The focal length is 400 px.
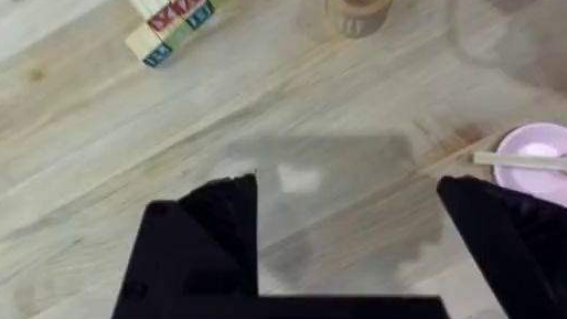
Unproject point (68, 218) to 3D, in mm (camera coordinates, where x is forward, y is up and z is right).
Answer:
(421, -63, -232)

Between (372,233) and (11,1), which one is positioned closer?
(372,233)

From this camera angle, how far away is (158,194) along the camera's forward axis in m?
0.41

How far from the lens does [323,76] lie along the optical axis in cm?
40.6

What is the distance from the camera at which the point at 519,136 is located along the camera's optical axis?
37.7cm

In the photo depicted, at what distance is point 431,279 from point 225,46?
0.30 metres

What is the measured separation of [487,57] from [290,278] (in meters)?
0.28

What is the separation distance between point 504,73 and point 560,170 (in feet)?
0.33

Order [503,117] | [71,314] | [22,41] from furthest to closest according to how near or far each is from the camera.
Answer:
[22,41]
[71,314]
[503,117]

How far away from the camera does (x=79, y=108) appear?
0.43m

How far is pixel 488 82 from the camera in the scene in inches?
15.39

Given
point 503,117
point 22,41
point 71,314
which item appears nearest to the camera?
point 503,117

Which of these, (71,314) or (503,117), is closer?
(503,117)

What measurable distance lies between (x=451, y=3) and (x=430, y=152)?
0.15 m

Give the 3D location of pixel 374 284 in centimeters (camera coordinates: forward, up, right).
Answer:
(38.9, -11.8, 8.6)

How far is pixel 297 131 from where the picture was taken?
40.5 centimetres

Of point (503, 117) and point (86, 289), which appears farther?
point (86, 289)

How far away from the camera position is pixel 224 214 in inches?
6.29

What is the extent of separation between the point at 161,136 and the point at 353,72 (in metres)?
0.21

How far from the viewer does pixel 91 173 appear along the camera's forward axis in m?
0.42

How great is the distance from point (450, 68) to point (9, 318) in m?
0.53

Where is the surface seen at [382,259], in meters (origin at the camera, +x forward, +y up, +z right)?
(0.390, -0.095, 0.093)

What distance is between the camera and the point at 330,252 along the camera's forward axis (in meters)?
0.39
